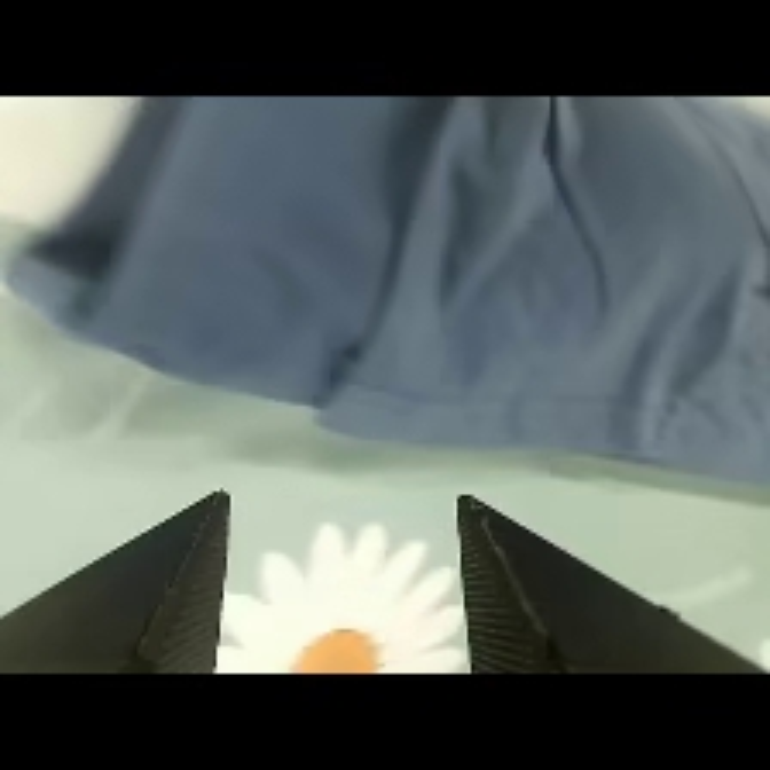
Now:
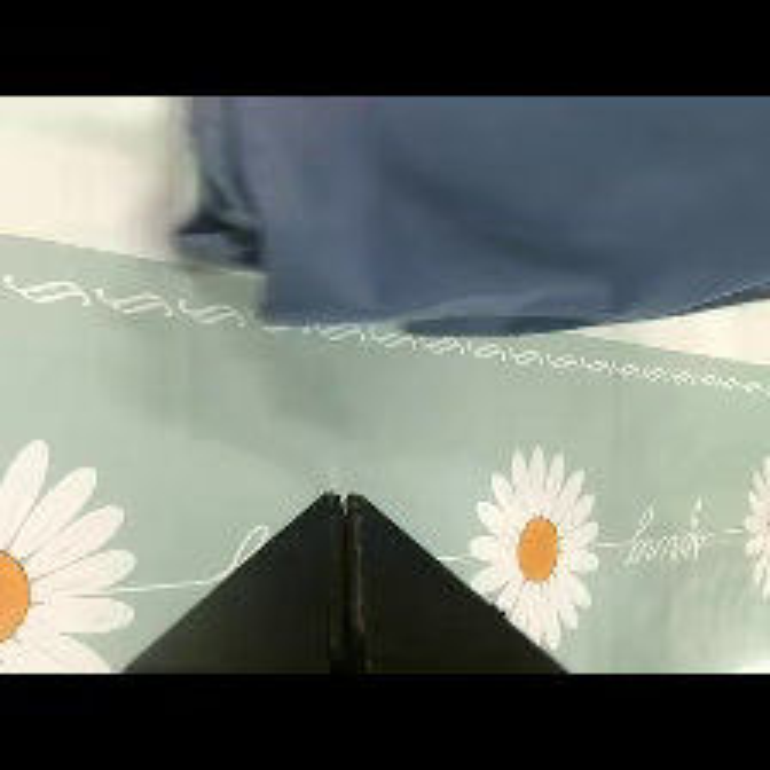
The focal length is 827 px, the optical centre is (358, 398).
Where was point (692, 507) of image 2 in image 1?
out of view
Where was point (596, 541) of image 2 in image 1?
out of view
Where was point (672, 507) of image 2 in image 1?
out of view
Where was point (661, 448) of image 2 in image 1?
out of view
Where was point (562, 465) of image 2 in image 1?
out of view
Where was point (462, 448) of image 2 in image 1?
[764, 587]
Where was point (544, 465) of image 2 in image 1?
out of view
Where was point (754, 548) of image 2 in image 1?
out of view
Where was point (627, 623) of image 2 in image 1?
out of view
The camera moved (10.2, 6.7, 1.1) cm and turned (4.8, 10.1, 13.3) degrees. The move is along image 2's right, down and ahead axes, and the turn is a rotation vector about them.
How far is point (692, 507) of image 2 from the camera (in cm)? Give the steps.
Match in image 1: out of view, so can't triangulate
Depth by eye ≈ 60.8 cm
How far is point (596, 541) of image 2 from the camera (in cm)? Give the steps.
Match in image 1: out of view, so can't triangulate
Depth by eye ≈ 53.0 cm
